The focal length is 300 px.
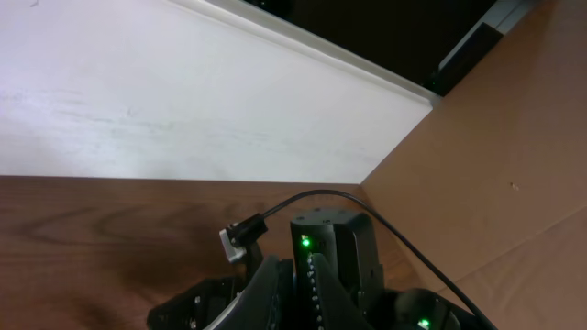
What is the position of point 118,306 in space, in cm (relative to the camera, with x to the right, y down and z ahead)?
(-25.6, 20.5, 42.7)

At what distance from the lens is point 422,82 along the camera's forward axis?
2.822 ft

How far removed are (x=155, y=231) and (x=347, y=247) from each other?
42.9 cm

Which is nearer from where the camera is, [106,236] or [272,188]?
[106,236]

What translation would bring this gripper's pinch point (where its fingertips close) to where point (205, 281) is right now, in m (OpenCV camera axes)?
(-0.084, 0.077, 0.186)

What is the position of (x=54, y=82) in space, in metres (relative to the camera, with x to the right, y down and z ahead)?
(-0.321, -0.109, 0.392)

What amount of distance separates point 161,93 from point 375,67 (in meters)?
0.484

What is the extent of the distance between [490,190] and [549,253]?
0.178m

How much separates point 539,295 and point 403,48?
2.127 ft

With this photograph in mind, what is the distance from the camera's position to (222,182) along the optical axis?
71.2 centimetres

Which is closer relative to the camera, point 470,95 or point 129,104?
point 129,104

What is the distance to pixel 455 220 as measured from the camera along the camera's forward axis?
0.811 m

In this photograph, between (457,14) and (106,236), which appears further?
(457,14)

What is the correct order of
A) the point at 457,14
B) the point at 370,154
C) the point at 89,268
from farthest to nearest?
the point at 370,154 > the point at 457,14 > the point at 89,268

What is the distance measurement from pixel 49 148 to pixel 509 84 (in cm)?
97.0

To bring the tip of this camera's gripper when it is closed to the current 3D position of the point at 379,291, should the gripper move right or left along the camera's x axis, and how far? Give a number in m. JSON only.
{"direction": "right", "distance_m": 0.070}

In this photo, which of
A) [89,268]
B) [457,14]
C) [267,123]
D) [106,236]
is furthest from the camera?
[457,14]

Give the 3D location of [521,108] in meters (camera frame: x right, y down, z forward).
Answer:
(0.544, -0.136, 0.711)

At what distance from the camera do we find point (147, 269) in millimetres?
484

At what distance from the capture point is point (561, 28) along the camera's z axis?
25.91 inches

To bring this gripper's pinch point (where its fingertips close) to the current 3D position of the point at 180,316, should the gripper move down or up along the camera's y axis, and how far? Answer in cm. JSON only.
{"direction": "down", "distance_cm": 11.0}

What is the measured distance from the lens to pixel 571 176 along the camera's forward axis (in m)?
0.634

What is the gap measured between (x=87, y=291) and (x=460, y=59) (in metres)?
1.004

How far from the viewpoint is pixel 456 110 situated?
0.834 meters

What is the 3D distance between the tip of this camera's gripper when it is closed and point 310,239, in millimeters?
149

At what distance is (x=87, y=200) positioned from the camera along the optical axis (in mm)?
506

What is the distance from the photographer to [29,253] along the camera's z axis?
413 millimetres
